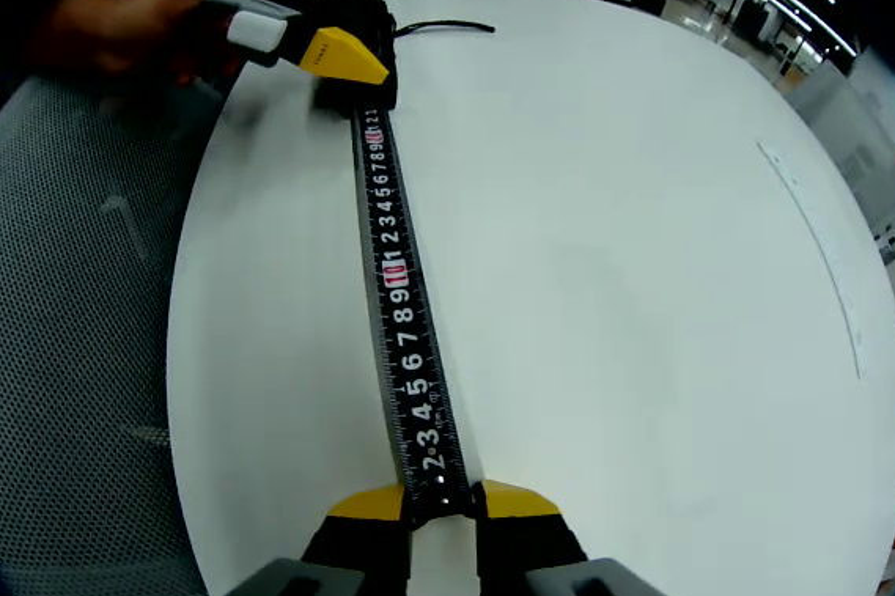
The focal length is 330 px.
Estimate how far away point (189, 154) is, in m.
0.194
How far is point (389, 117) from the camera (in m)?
0.184
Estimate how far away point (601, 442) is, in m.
0.134
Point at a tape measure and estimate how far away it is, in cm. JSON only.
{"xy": [411, 370], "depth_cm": 12.6}
